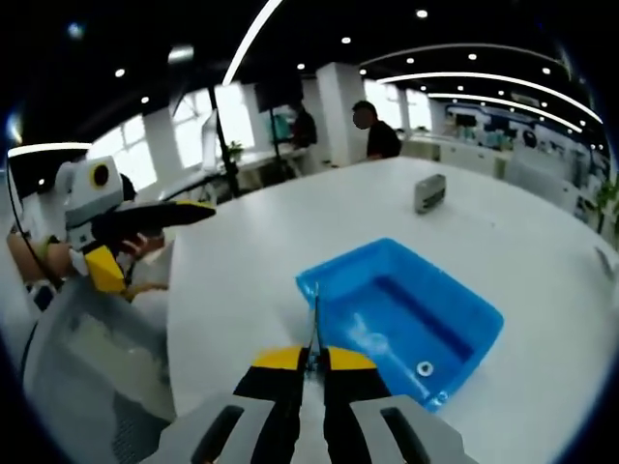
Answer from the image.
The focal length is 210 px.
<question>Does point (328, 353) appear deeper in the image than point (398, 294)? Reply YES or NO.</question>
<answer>NO.</answer>
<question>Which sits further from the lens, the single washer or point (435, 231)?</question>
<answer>Point (435, 231).</answer>
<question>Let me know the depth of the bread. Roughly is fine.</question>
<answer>I can't see the bread here.</answer>
